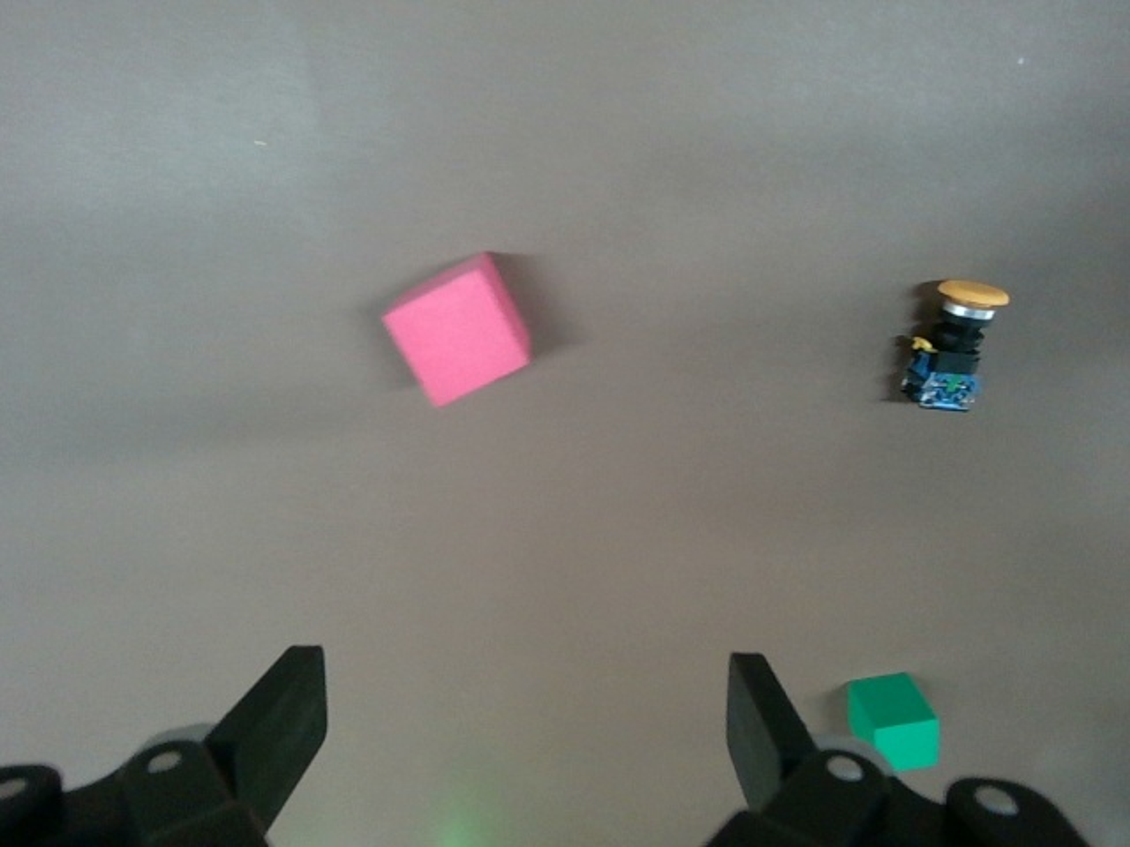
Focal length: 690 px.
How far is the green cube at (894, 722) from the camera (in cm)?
53.6
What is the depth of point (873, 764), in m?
0.105
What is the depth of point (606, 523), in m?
0.491
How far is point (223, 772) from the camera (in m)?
0.111
